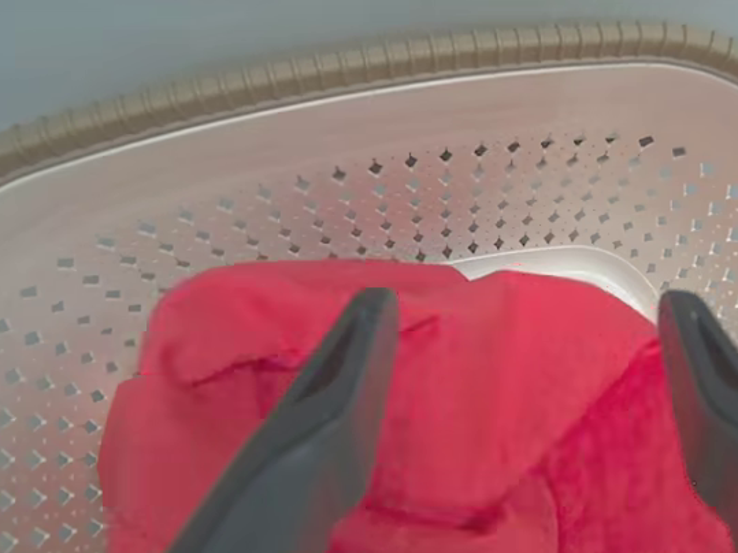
the cream basket at column 486, row 48 camera range (mm) = 201
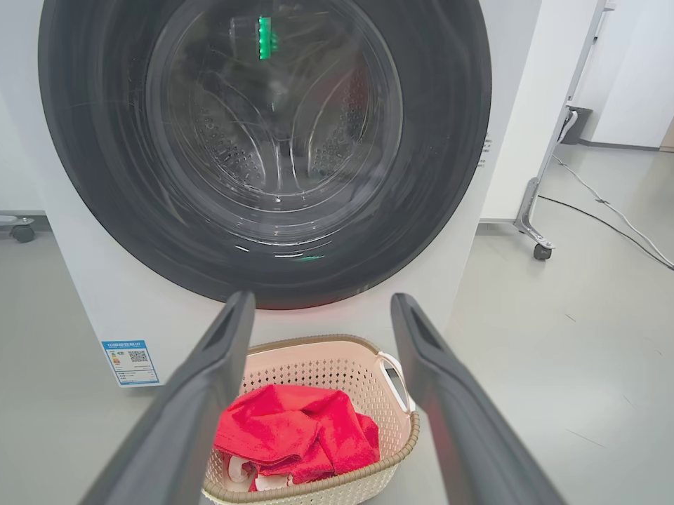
the surface at column 638, row 331 camera range (mm) = 873
